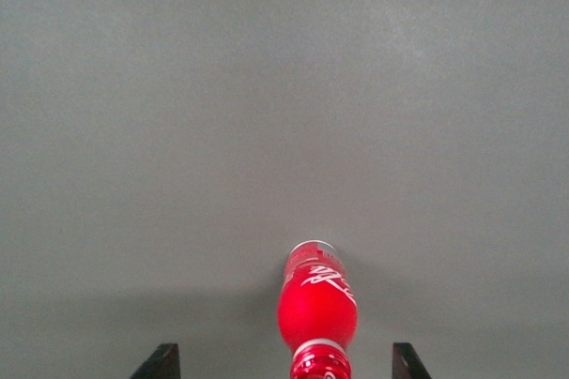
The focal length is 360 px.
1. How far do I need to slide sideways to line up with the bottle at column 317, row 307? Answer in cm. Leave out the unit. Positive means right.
1.7
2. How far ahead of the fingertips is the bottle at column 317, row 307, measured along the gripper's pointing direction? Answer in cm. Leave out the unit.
4.9
